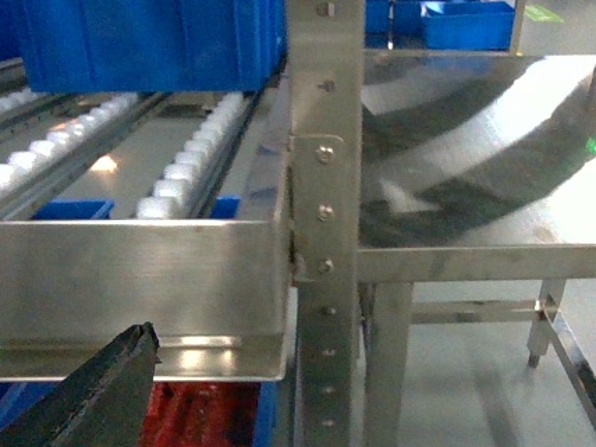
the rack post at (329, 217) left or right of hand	Left
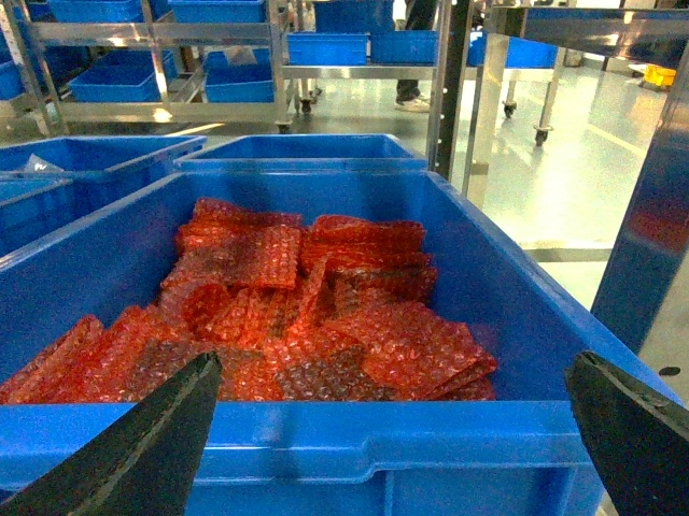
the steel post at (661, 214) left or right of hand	Right
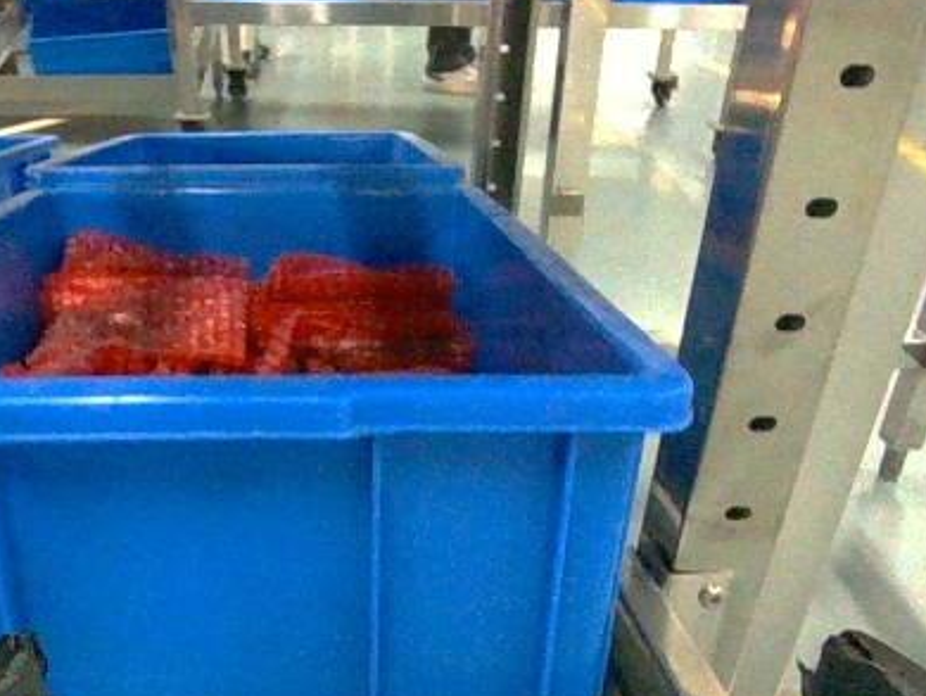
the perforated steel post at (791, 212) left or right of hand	Right
